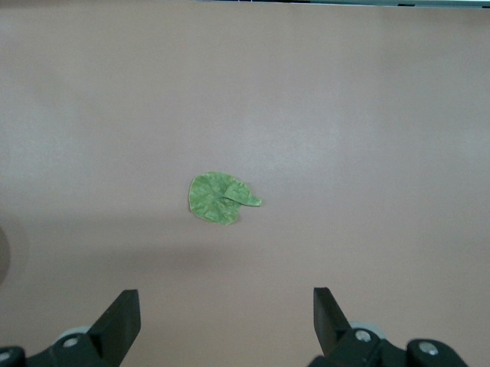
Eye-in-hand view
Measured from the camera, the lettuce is 0.605 metres away.
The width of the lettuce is 0.142 metres.
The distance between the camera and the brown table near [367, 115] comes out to 0.615 metres.
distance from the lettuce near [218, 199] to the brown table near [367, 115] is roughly 0.356 metres
